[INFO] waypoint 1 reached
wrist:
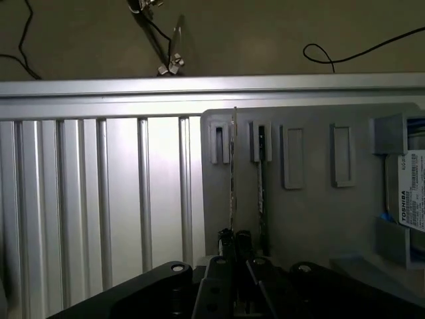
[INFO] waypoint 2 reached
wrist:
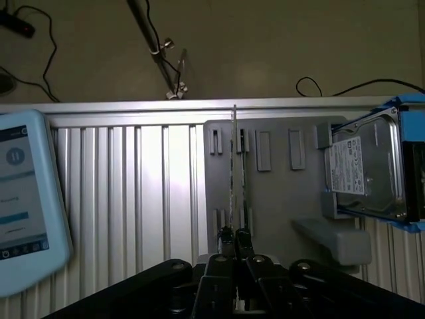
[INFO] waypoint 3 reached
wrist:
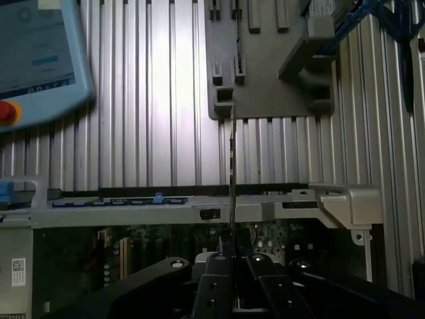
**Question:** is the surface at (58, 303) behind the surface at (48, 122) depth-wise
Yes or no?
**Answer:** no

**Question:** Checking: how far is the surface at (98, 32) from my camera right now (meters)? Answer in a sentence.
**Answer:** The scene depth at the surface at (98, 32) is 0.437 m.

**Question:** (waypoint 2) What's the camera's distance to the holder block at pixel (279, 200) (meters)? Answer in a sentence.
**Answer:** The estimated depth of the holder block at pixel (279, 200) from the camera is 0.360 m.

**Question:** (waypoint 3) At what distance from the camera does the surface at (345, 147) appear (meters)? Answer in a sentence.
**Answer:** By my estimate, the surface at (345, 147) is 0.427 m from the camera.

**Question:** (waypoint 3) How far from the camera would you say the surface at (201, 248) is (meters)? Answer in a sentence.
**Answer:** From where the picture was taken, the surface at (201, 248) is about 0.395 m away.

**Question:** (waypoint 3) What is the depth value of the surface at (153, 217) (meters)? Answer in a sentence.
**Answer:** The estimated depth of the surface at (153, 217) from the camera is 0.249 m.

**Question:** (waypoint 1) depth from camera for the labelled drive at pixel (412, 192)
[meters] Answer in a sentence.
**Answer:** By my estimate, the labelled drive at pixel (412, 192) is 0.200 m from the camera.

